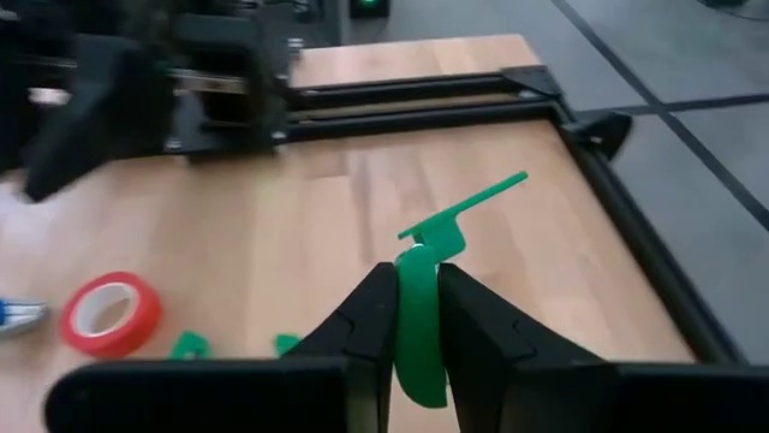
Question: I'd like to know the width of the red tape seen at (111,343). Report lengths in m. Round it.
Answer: 0.07 meters.

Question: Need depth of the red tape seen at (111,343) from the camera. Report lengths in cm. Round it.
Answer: 27 centimeters.

